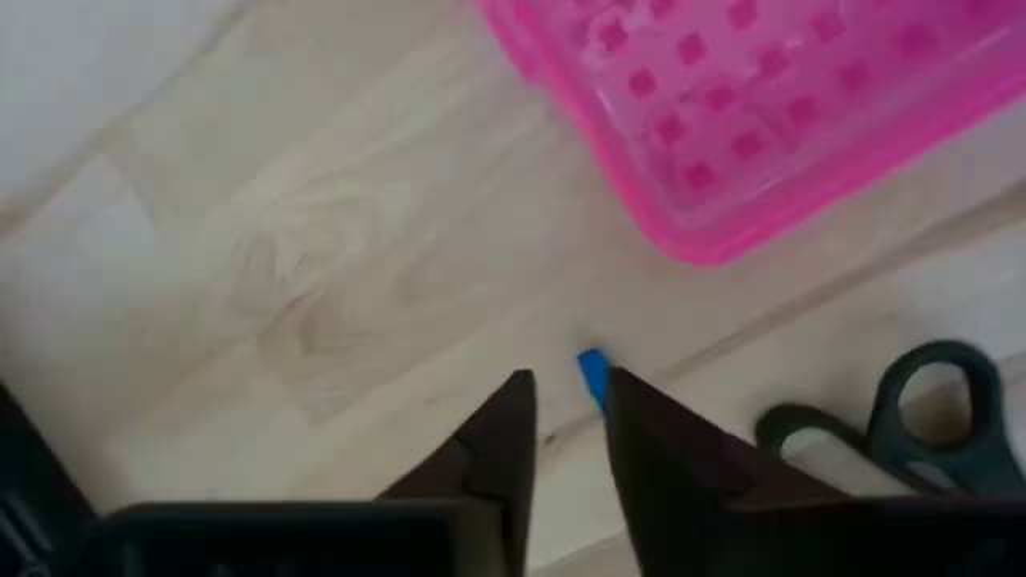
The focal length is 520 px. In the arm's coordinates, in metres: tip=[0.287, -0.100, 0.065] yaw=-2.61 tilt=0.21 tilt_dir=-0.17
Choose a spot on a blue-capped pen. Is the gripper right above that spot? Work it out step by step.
Blue-capped pen: at (592, 380)
Going straight down, the gripper lands at: (583, 300)
Offset right in the picture ≈ 0.004 m
Offset up in the picture ≈ -0.029 m
Picture right, in the arm's axes = (cos(yaw), sin(yaw)) = (cos(-2.61), sin(-2.61)) = (-0.862, -0.507)
Picture up, in the arm's axes = (-sin(yaw), cos(yaw)) = (0.507, -0.862)
Move = offset right * picture right + offset up * picture up = 0.004 * (-0.862, -0.507) + (-0.029) * (0.507, -0.862) = (-0.018, 0.023) m
Goal = tip + move = (0.287, -0.100) + (-0.018, 0.023) = (0.269, -0.077) m
Distance to move = sqrt((-0.018)^2 + 0.023^2) = 0.029 m
Lined up (within 0.02 m)? 0.029 >= 0.02, so no
